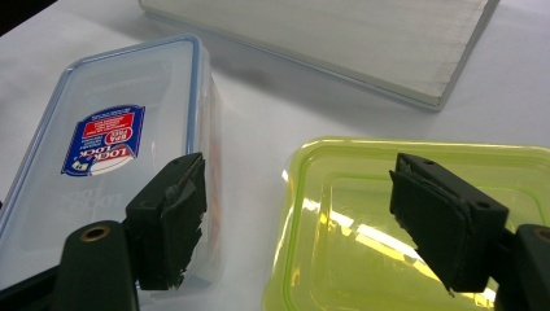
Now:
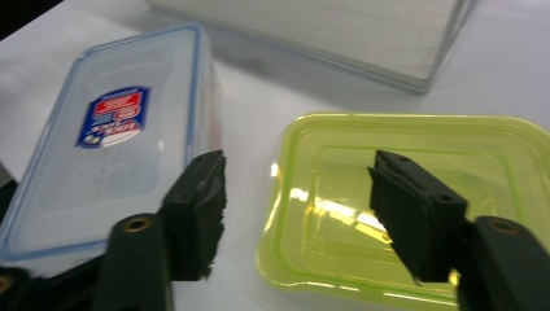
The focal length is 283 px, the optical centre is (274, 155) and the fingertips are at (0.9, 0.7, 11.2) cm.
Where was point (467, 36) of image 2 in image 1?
[481, 50]
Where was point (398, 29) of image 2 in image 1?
[409, 42]
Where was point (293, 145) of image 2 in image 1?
[302, 173]
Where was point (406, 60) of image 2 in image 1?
[418, 75]
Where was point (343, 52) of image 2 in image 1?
[350, 66]
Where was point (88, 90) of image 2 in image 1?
[77, 107]
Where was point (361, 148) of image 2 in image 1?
[376, 176]
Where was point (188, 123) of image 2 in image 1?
[186, 150]
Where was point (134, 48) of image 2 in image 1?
[127, 61]
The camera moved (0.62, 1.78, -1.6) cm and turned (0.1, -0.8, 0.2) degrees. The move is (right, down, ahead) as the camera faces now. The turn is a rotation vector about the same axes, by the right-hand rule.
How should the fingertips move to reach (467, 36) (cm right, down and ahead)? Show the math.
In image 1: (481, 50)
Lens distortion: small
With the camera's turn undone = (481, 50) rotated by (-0.1, 0.8, -0.2) degrees = (487, 49)
Parallax in x = 487 - 467 = 20 px
Pixels from centre = 487 - 274 = 213 px
Depth = (focal length · move right - pixels from centre · move ahead) / parallax = (283 · 0.62 - 213 · (-1.6)) / 20 = (175.46 - (-340.8)) / 20 = 516.26 / 20 = 25.8 cm
Right of the camera ≈ 17.8 cm
Down from the camera ≈ -10.9 cm
From the fingertips = (right, down, depth) - fingertips = (17.8, -10.9, 25.8) - (0.9, 0.7, 11.2) = (16.9, -11.6, 14.6) cm
Would the fingertips close on that exact spot? no
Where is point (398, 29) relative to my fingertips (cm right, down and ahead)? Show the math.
In image 1: (409, 42)
Lens distortion: small
With the camera's turn undone = (409, 42) rotated by (-0.1, 0.8, -0.2) degrees = (413, 41)
Parallax in x = 413 - 398 = 15 px
Pixels from centre = 413 - 274 = 139 px
Depth = (focal length · move right - pixels from centre · move ahead) / parallax = (283 · 0.62 - 139 · (-1.6)) / 15 = (175.46 - (-222.4)) / 15 = 397.86 / 15 = 26.5 cm
Right of the camera ≈ 11.8 cm
Down from the camera ≈ -11.9 cm
From the fingertips = (right, down, depth) - fingertips = (11.8, -11.9, 26.5) - (0.9, 0.7, 11.2) = (10.9, -12.6, 15.3) cm
Would the fingertips close on that exact spot? no
